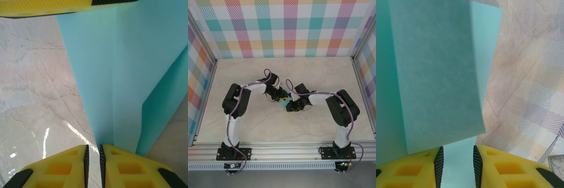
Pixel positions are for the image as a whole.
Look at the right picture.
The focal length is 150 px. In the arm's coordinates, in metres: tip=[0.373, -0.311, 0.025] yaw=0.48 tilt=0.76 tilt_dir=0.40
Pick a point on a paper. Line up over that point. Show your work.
Paper: pixel (435, 78)
Where the gripper would land: (449, 146)
Gap right in the image ≈ -0.007 m
Gap up in the image ≈ 0.050 m
Image right, in the arm's axes = (cos(yaw), sin(yaw)) = (cos(0.48), sin(0.48)) = (0.887, 0.462)
Image up, in the arm's axes = (-sin(yaw), cos(yaw)) = (-0.462, 0.887)
Move = gap right × image right + gap up × image up = -0.007 × (0.887, 0.462) + 0.050 × (-0.462, 0.887) = (-0.029, 0.041) m
New position = tip + move = (0.373, -0.311) + (-0.029, 0.041) = (0.344, -0.270) m
Distance to move = √((-0.029)² + 0.041²) = 0.050 m
Lined up to begin with (within 0.02 m)? 0.050 ≥ 0.02, so no
